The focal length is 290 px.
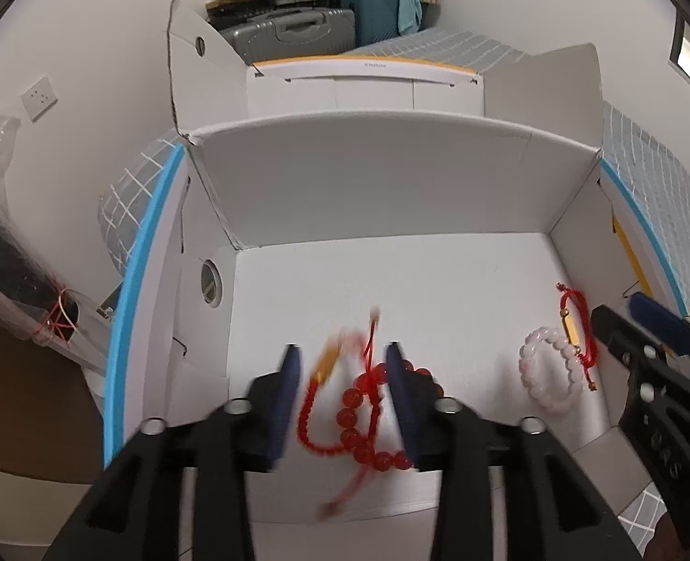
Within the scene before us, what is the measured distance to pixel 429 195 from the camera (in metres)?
0.214

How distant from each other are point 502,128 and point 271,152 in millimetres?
158

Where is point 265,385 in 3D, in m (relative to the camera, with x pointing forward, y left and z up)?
(0.088, 0.026, -0.034)

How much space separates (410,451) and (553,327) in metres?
0.219

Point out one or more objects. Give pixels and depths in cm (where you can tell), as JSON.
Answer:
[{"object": "pale pink bead bracelet", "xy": [549, 371]}, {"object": "red bead bracelet", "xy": [372, 427]}, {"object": "gold tube", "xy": [326, 362], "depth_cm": 19.8}, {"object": "open white cardboard box", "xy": [390, 203], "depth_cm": 21.8}]

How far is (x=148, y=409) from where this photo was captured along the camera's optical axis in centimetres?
9.2

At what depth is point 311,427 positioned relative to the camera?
0.175 meters

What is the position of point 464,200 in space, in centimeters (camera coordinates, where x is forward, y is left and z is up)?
(22.0, -10.0, 6.7)

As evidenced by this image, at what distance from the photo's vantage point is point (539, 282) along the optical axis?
232mm

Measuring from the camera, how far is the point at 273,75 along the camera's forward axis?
0.309 metres

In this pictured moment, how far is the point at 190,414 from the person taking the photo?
0.129m

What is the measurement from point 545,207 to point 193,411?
0.330 m

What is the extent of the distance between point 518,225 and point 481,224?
0.153 feet

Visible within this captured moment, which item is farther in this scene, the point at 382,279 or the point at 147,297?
the point at 382,279

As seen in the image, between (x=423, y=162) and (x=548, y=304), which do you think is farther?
(x=548, y=304)

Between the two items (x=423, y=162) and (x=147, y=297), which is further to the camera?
(x=423, y=162)

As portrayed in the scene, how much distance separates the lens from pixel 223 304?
204mm

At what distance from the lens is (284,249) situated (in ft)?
0.808
